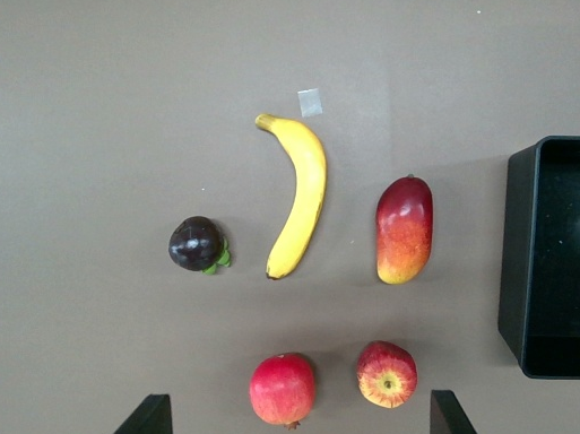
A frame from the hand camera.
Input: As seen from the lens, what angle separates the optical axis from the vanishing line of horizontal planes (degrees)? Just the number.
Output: 82
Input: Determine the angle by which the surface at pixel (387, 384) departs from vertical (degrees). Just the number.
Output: 83
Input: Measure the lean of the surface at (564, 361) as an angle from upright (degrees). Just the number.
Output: 2
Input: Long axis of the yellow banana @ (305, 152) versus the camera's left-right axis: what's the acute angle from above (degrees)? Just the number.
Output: 85
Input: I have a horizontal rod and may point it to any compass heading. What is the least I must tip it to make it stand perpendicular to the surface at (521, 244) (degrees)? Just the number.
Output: 6
